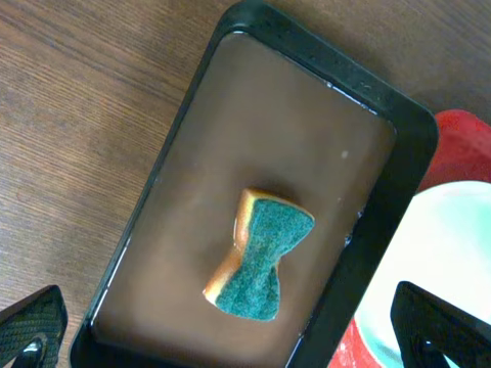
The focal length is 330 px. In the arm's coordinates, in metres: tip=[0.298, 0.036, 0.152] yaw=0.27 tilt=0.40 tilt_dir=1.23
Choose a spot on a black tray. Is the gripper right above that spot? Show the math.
Black tray: at (252, 18)
Going straight down, the gripper lands at: (181, 201)
Gap right in the image ≈ 0.048 m
Gap up in the image ≈ 0.129 m
Image right, in the arm's axes = (cos(yaw), sin(yaw)) = (cos(0.27), sin(0.27)) = (0.964, 0.267)
Image up, in the arm's axes = (-sin(yaw), cos(yaw)) = (-0.267, 0.964)
Move = gap right × image right + gap up × image up = 0.048 × (0.964, 0.267) + 0.129 × (-0.267, 0.964) = (0.012, 0.137) m
Goal = tip + move = (0.298, 0.036) + (0.012, 0.137) = (0.310, 0.173) m
Distance to move = √(0.012² + 0.137²) = 0.138 m
Lined up (within 0.02 m)? 0.138 ≥ 0.02, so no
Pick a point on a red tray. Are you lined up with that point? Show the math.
Red tray: at (477, 154)
Going straight down, the gripper lands at: (181, 201)
Gap right in the image ≈ 0.279 m
Gap up in the image ≈ 0.035 m
Image right, in the arm's axes = (cos(yaw), sin(yaw)) = (cos(0.27), sin(0.27)) = (0.964, 0.267)
Image up, in the arm's axes = (-sin(yaw), cos(yaw)) = (-0.267, 0.964)
Move = gap right × image right + gap up × image up = 0.279 × (0.964, 0.267) + 0.035 × (-0.267, 0.964) = (0.260, 0.108) m
Goal = tip + move = (0.298, 0.036) + (0.260, 0.108) = (0.558, 0.144) m
Distance to move = √(0.260² + 0.108²) = 0.282 m
Lined up (within 0.02 m)? 0.282 ≥ 0.02, so no
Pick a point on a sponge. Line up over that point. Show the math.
Sponge: at (274, 224)
Going straight down, the gripper lands at: (181, 201)
Gap right in the image ≈ 0.063 m
Gap up in the image ≈ -0.013 m
Image right, in the arm's axes = (cos(yaw), sin(yaw)) = (cos(0.27), sin(0.27)) = (0.964, 0.267)
Image up, in the arm's axes = (-sin(yaw), cos(yaw)) = (-0.267, 0.964)
Move = gap right × image right + gap up × image up = 0.063 × (0.964, 0.267) + (-0.013) × (-0.267, 0.964) = (0.064, 0.004) m
Goal = tip + move = (0.298, 0.036) + (0.064, 0.004) = (0.362, 0.040) m
Distance to move = √(0.064² + 0.004²) = 0.064 m
Lined up already (within 0.02 m)? 0.064 ≥ 0.02, so no
